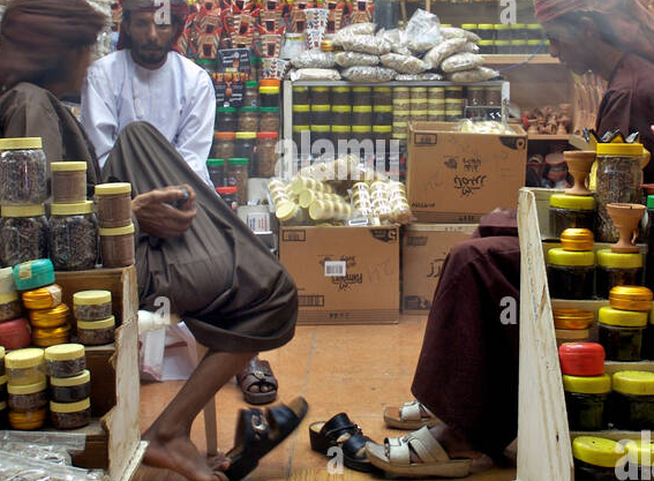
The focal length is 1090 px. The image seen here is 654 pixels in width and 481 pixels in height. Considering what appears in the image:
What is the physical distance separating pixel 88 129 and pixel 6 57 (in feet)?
3.17

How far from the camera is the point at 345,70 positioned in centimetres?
647

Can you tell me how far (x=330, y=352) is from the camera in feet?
15.5

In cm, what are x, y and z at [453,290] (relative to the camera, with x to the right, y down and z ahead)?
(34, 13, 296)

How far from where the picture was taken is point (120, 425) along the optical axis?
245cm

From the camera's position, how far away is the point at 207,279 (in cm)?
306

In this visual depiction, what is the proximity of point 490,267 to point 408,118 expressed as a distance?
3.56 m

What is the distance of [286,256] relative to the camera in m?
5.26

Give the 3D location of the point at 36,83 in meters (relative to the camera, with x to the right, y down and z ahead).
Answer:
(-0.83, -0.45, 3.11)

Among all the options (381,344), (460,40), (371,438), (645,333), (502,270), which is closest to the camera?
(645,333)

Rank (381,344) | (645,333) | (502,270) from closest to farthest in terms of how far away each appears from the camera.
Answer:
(645,333) → (502,270) → (381,344)

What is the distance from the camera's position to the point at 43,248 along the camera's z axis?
2.50 m

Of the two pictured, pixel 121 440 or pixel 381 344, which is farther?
pixel 381 344

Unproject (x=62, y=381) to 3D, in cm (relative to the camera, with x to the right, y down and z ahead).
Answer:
(-55, 29, 231)

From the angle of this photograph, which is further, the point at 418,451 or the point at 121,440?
the point at 418,451

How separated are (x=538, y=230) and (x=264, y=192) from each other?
4013 mm

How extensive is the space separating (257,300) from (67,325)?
2.65 feet

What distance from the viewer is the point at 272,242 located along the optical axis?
5700 mm

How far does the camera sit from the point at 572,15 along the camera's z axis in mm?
3423

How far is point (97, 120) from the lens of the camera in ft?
13.4

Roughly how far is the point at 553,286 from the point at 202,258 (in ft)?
3.82

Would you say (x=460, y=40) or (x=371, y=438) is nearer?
(x=371, y=438)

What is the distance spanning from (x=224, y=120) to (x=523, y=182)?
212 centimetres
